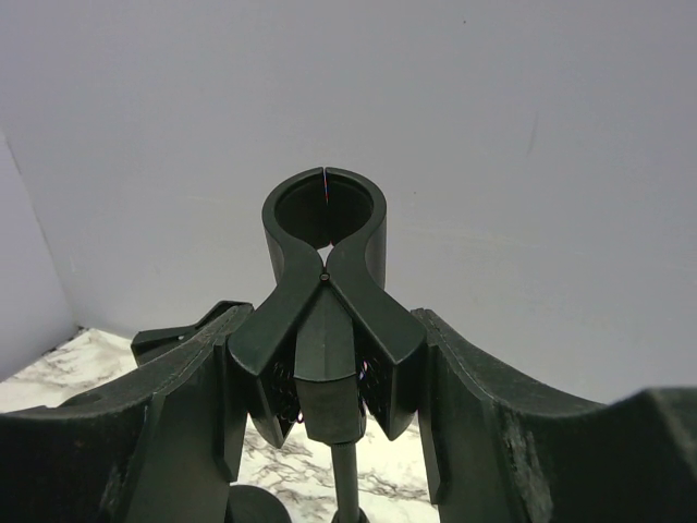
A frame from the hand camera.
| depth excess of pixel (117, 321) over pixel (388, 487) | 24.3cm. |
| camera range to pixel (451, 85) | 33.0cm. |
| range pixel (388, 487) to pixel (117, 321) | 48.6cm. |
